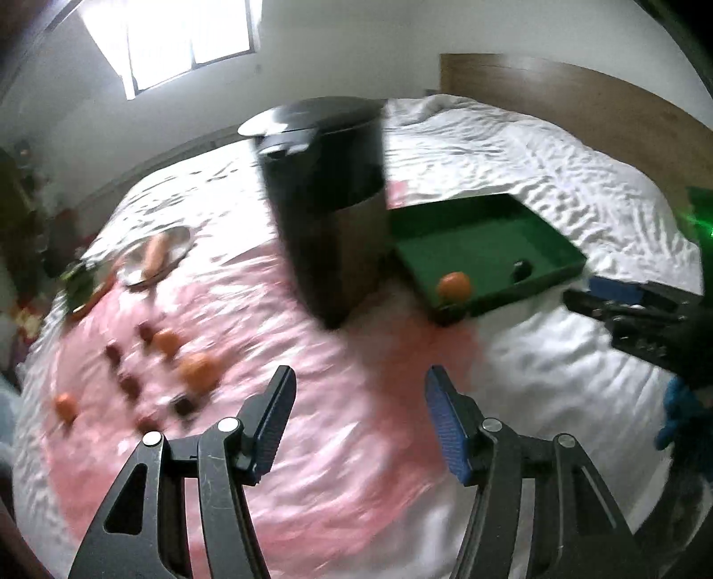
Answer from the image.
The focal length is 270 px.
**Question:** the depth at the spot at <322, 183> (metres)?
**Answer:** 0.198

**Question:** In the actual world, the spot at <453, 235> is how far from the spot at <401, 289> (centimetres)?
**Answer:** 16.2

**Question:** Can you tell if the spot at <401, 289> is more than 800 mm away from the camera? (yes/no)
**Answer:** No

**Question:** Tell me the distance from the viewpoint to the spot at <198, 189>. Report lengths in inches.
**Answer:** 27.9

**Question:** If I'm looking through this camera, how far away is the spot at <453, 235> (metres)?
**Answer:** 0.418

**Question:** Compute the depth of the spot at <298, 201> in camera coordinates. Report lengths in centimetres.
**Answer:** 16.0

